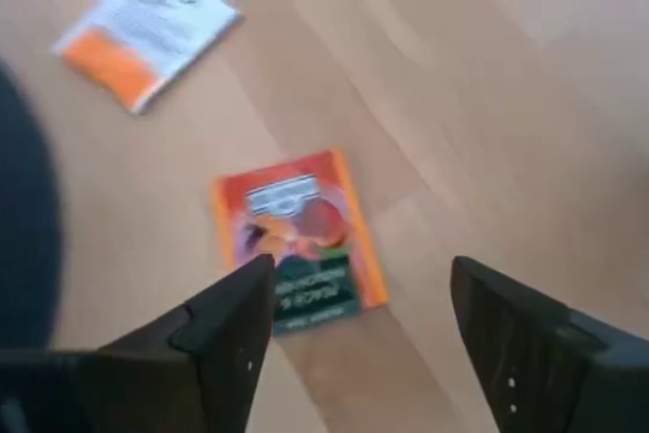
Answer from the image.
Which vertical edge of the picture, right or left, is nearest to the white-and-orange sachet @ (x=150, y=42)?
left
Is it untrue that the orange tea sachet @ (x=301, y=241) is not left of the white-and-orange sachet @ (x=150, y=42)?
no
